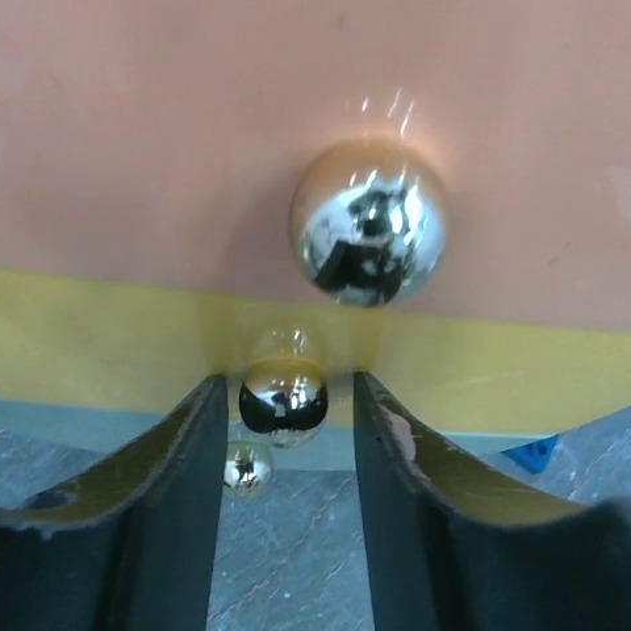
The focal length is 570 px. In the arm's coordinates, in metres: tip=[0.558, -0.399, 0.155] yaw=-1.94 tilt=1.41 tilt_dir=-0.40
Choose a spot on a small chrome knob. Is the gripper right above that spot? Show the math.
Small chrome knob: at (371, 203)
Going straight down, the gripper lands at: (289, 388)
Offset right in the picture ≈ 0.001 m
Offset up in the picture ≈ 0.001 m
Picture right, in the arm's axes = (cos(yaw), sin(yaw)) = (cos(-1.94), sin(-1.94)) = (-0.361, -0.933)
Picture up, in the arm's axes = (-sin(yaw), cos(yaw)) = (0.933, -0.361)
Move = offset right × picture right + offset up × picture up = 0.001 × (-0.361, -0.933) + 0.001 × (0.933, -0.361) = (0.001, -0.001) m
Target = tip + move = (0.558, -0.399) + (0.001, -0.001) = (0.559, -0.400) m
Length of the move = √(0.001² + (-0.001)²) = 0.001 m
Lined up (within 0.02 m)? 0.001 < 0.02, so yes
